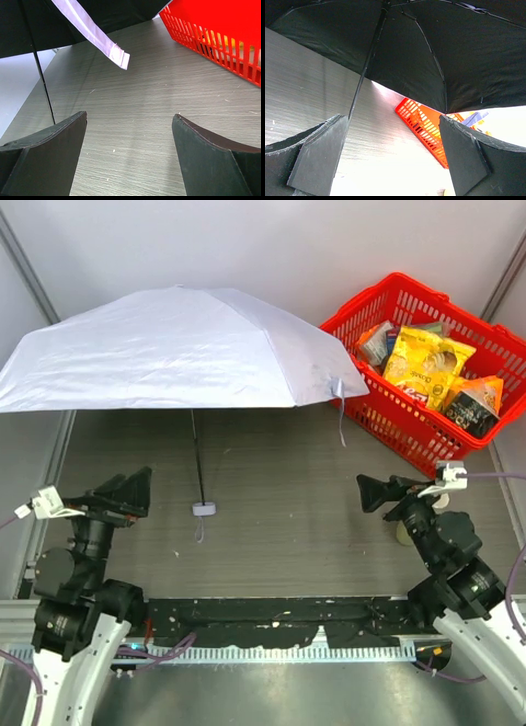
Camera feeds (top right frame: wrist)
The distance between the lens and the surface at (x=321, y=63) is 0.618 m.
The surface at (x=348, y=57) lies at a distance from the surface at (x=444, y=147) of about 0.666 m.
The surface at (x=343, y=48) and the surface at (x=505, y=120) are 0.863 m apart.
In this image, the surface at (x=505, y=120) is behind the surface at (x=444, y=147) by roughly 0.687 m.
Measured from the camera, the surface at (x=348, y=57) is 0.707 m away.
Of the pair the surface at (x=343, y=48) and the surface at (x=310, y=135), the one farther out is the surface at (x=343, y=48).
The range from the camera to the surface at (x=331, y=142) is 0.117 m.
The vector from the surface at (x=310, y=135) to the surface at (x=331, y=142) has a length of 0.024 m.
